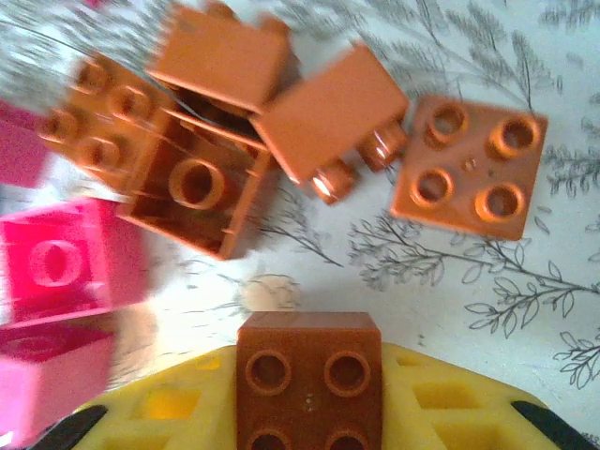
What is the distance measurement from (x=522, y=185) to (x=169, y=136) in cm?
9.1

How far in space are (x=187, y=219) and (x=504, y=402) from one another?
0.088 m

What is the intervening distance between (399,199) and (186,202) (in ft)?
0.179

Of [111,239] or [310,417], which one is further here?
[111,239]

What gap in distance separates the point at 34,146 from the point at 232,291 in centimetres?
8.2

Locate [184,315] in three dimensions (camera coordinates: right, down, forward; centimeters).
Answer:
(-3.8, 2.9, 11.8)

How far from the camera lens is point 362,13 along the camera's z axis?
0.115 metres

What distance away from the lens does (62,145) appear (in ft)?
0.340

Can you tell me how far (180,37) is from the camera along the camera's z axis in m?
0.089

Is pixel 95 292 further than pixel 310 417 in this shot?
Yes

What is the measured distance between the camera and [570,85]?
10.5 centimetres

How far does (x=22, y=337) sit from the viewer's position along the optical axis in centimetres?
10.7

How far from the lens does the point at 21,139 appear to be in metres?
0.115

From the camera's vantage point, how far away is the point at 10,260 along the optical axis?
4.06 inches

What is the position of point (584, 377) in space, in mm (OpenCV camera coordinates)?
(78, 42, 100)

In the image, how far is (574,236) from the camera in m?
0.102

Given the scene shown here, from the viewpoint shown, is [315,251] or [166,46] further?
[315,251]
